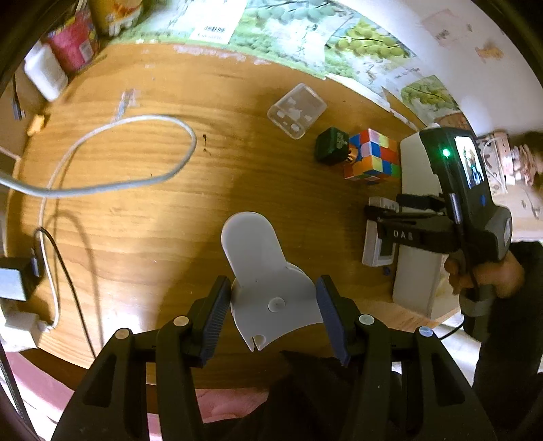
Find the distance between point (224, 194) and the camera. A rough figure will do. 205 millimeters
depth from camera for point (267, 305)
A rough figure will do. 112 millimeters
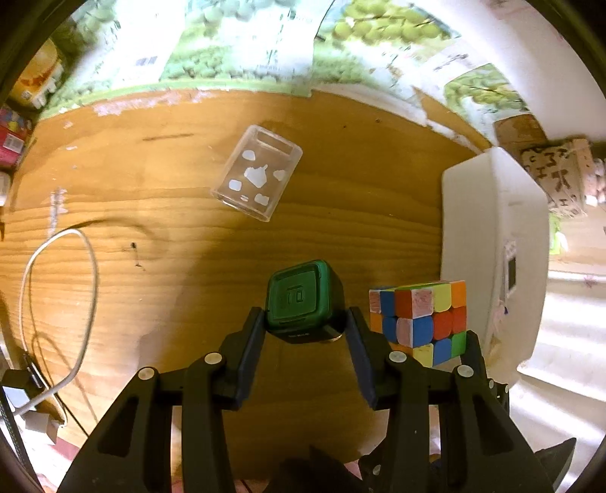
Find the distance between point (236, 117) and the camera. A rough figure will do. 172 millimeters
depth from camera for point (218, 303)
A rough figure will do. 175 millimeters
